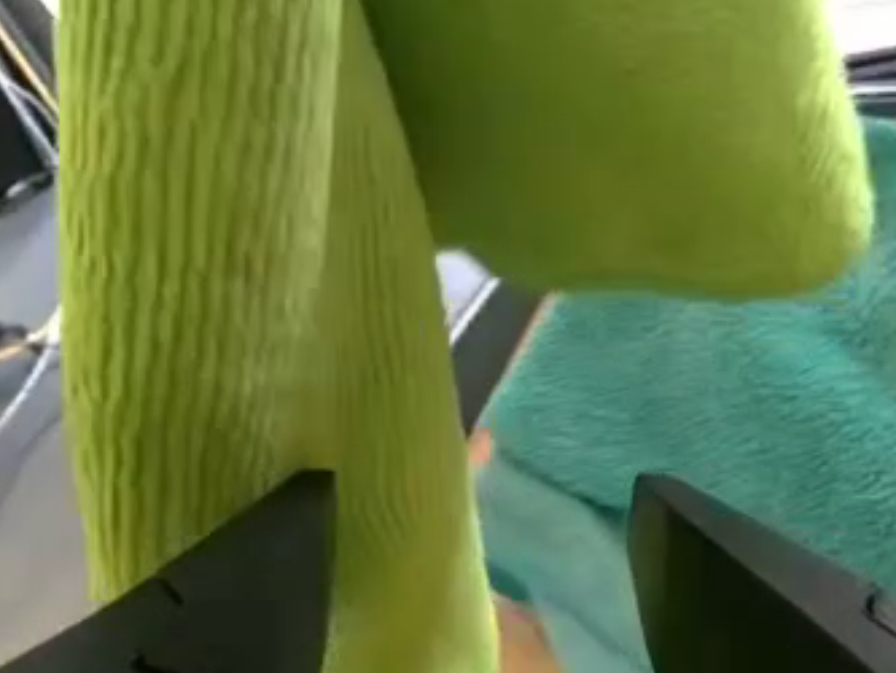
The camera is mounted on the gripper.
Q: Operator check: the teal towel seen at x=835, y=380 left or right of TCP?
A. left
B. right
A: B
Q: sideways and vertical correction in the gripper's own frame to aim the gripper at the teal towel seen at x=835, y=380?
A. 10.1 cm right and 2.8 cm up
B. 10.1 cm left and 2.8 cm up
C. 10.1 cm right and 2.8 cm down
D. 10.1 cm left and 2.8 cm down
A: C
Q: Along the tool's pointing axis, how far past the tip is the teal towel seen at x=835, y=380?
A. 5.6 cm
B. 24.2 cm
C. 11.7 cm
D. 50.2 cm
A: C
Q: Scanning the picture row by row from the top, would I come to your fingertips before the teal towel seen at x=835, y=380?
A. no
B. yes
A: A
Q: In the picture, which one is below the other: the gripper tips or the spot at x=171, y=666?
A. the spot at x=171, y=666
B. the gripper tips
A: A
